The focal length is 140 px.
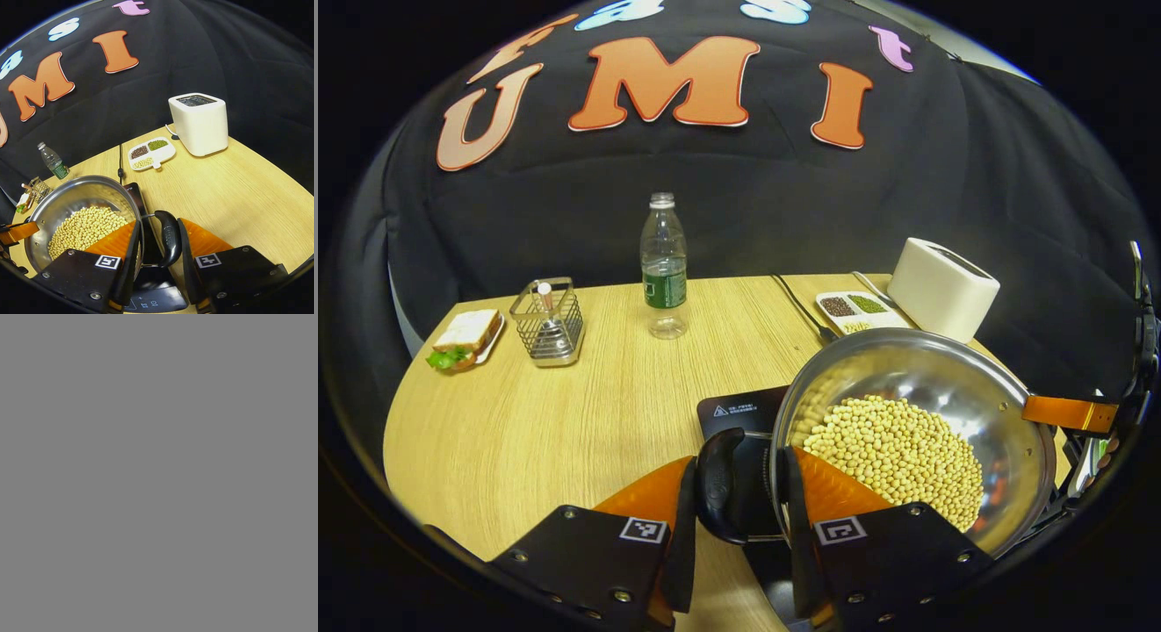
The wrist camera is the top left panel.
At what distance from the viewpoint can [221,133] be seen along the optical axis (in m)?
0.328

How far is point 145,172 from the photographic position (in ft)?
1.387

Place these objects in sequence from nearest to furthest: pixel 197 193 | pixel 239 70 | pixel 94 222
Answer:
1. pixel 94 222
2. pixel 197 193
3. pixel 239 70

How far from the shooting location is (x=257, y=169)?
27.8 centimetres

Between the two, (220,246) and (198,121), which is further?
(198,121)

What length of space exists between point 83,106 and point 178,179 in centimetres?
58.2

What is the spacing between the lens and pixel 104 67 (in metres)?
0.494

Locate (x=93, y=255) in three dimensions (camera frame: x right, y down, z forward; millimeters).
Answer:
(-41, 71, 61)

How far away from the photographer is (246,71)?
18.74 inches

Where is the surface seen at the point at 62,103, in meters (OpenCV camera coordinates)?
(-0.466, -0.303, 0.521)

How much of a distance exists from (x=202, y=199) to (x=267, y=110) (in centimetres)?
65.5

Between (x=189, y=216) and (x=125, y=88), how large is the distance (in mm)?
650

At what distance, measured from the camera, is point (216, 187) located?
290 mm

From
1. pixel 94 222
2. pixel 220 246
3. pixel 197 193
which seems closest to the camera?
pixel 220 246

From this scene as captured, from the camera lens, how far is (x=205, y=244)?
8.0 centimetres

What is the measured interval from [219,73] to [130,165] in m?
0.753

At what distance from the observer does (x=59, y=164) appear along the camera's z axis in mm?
432

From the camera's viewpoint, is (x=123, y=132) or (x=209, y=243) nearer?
(x=209, y=243)

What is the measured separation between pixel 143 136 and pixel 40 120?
572mm

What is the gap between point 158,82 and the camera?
0.608 metres

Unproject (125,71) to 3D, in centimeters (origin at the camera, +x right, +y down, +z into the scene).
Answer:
(-14.9, -46.5, 53.4)

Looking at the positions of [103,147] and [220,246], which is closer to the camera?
[220,246]

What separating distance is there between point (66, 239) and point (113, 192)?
0.141m
